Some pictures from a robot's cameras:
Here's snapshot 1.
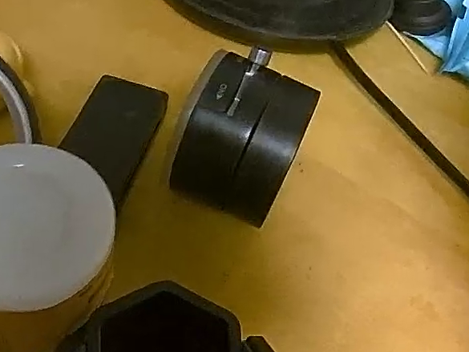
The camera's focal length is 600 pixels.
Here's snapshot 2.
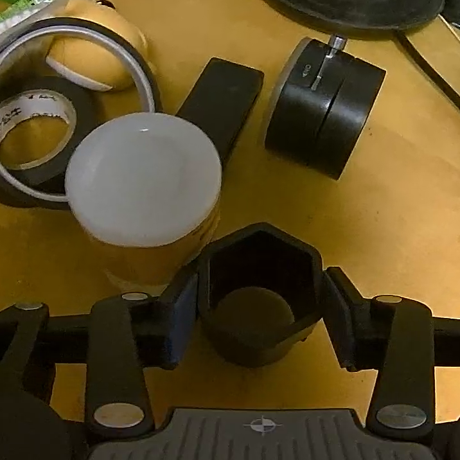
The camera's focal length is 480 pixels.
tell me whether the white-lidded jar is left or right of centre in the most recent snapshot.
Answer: Left
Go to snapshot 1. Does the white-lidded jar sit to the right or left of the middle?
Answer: Left
